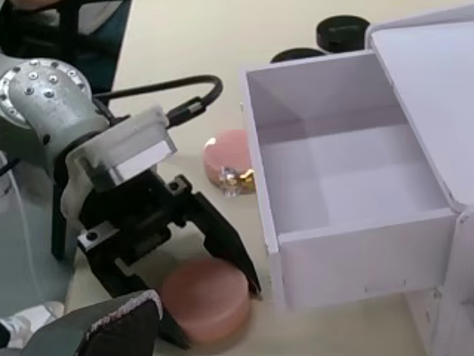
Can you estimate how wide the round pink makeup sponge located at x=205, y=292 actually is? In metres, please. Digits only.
0.049
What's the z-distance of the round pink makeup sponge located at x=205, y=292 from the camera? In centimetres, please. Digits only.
35.4
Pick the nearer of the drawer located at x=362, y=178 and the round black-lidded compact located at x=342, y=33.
drawer
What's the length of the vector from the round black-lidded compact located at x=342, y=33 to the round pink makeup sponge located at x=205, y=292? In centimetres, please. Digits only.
30.9
